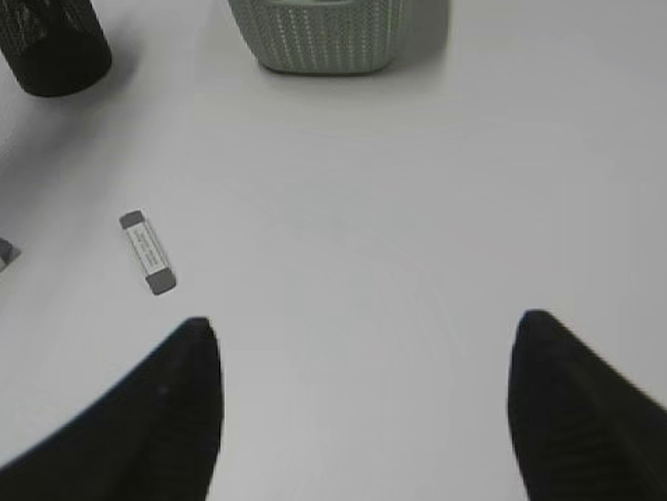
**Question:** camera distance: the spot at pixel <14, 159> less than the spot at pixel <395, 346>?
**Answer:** No

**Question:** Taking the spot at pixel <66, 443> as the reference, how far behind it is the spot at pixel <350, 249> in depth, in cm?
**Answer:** ~35.7 centimeters

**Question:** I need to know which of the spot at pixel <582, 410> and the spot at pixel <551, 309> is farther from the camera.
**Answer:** The spot at pixel <551, 309>

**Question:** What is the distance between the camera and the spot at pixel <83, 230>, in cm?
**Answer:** ~47.0 centimeters

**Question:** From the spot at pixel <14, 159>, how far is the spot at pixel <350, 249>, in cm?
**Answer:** ~26.5 centimeters

